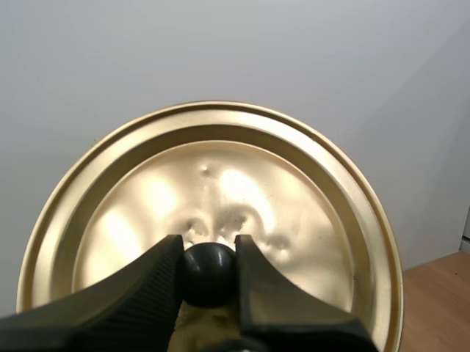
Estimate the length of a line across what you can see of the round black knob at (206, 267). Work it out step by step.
True size ≈ 2.5 cm
Endpoints: (206, 243), (206, 307)
Apparent size = 307 - 243 = 64 px
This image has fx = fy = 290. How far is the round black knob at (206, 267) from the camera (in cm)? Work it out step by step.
Depth = focal length × true size / apparent size = 290 × 2.5 / 64 = 11.3 cm
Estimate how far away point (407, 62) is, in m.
0.497
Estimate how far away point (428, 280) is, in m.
0.655
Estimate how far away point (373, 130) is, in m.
0.524
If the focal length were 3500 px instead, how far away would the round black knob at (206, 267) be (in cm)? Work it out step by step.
Depth = focal length × true size / apparent size = 3500 × 2.5 / 64 = 136.7 cm
